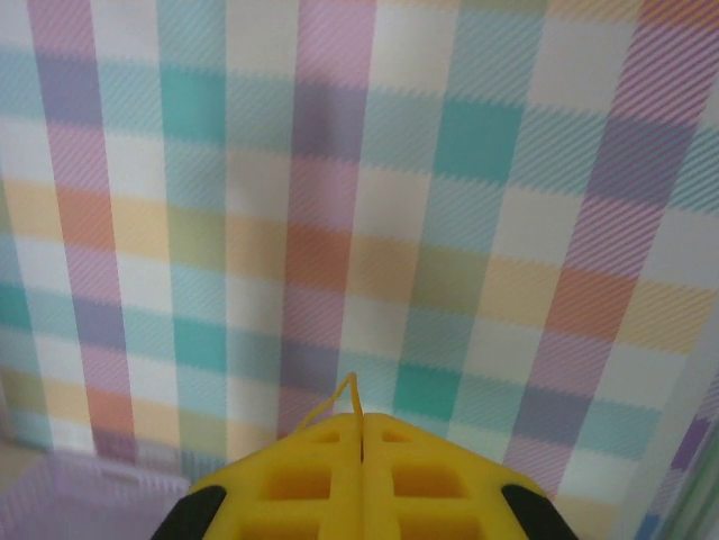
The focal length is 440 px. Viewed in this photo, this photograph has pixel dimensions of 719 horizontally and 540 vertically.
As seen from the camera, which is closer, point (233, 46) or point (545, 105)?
point (545, 105)

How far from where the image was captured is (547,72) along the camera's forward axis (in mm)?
469

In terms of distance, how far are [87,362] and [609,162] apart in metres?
0.824

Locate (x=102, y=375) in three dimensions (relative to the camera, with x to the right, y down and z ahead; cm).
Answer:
(-42.6, 17.5, 74.2)

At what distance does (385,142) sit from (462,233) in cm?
14.5

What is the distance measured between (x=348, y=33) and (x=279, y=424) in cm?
56.7

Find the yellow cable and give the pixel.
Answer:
[352, 379]

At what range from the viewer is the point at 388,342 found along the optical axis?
2.028 ft

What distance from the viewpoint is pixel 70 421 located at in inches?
31.33

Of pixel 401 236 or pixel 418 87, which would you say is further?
pixel 401 236

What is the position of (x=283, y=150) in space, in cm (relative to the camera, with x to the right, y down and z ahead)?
(-8.8, -15.1, 55.0)

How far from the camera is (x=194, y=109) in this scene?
55.3 centimetres

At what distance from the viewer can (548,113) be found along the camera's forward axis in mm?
482

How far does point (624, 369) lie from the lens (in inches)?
22.39

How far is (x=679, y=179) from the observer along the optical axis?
48.1cm

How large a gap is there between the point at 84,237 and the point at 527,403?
0.684 m

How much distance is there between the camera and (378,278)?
0.587 m
